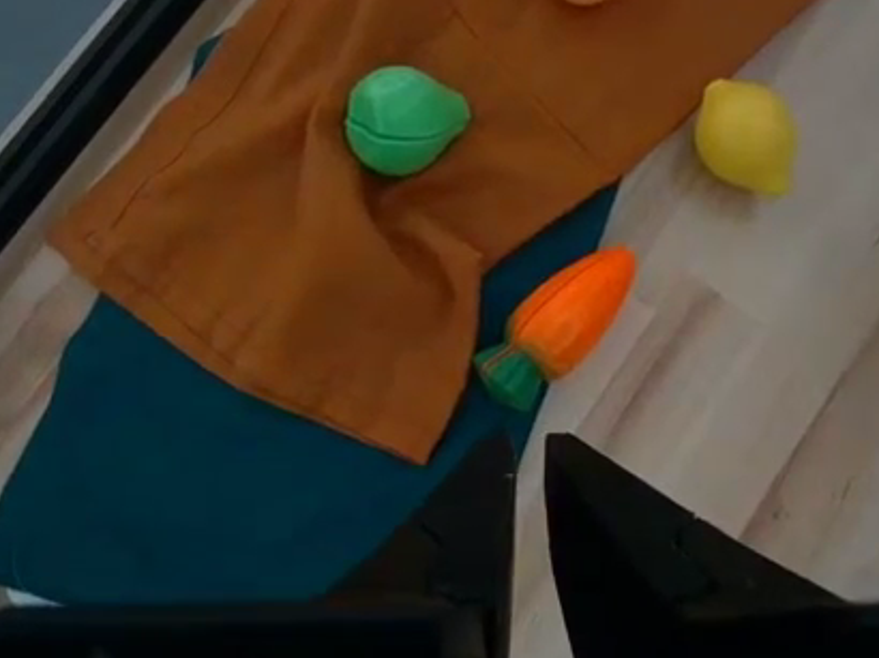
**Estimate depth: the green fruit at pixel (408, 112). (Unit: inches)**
The green fruit at pixel (408, 112) has a depth from the camera of 12.6 in.

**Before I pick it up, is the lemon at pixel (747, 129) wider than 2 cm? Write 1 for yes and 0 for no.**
1

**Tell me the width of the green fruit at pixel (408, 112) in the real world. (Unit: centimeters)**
Width-wise, the green fruit at pixel (408, 112) comes in at 4.9 cm.

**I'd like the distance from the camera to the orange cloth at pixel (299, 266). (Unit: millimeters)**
From the viewpoint of this photo, the orange cloth at pixel (299, 266) is 329 mm away.

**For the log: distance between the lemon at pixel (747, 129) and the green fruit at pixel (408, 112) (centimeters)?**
Taking depth into account, the lemon at pixel (747, 129) and the green fruit at pixel (408, 112) are 15.9 cm apart.

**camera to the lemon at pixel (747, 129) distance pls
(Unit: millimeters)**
The lemon at pixel (747, 129) lies at roughly 325 mm from the camera.

